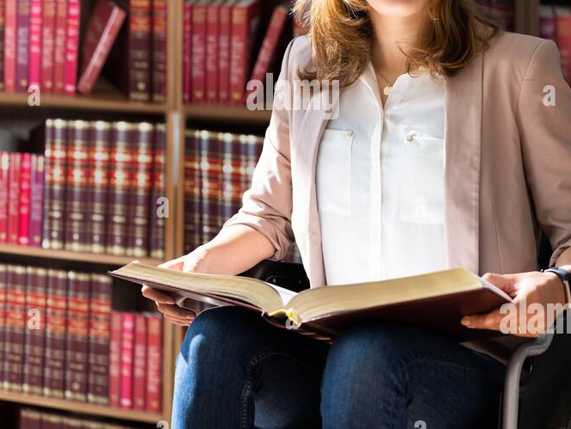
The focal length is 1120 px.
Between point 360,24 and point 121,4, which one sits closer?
point 360,24

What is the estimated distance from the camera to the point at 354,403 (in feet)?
4.76

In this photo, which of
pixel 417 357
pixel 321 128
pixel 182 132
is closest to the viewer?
pixel 417 357

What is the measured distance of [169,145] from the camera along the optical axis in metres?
2.37

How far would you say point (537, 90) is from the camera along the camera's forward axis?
66.3 inches

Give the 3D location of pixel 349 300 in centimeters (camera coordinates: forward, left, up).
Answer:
(144, -8, -11)

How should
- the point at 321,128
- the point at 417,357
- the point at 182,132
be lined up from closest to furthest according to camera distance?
1. the point at 417,357
2. the point at 321,128
3. the point at 182,132

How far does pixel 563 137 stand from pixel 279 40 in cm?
83

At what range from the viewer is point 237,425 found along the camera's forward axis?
1551 millimetres

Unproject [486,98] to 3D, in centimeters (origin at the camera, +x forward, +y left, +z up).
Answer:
(172, -31, 18)

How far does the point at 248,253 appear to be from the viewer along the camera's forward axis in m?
1.84

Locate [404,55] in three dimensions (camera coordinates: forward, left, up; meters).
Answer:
(1.81, -0.19, 0.26)

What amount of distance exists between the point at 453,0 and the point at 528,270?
1.45ft

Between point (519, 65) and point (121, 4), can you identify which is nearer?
point (519, 65)

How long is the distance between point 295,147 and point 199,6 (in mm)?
628

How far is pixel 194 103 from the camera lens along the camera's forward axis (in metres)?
2.37

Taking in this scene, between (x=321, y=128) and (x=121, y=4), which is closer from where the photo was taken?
(x=321, y=128)

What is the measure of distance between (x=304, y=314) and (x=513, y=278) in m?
0.30

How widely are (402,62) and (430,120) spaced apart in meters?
0.12

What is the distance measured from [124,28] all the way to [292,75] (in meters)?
0.72

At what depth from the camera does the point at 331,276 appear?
1.83 m

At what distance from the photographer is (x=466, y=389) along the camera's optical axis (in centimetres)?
156

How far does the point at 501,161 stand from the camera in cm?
172
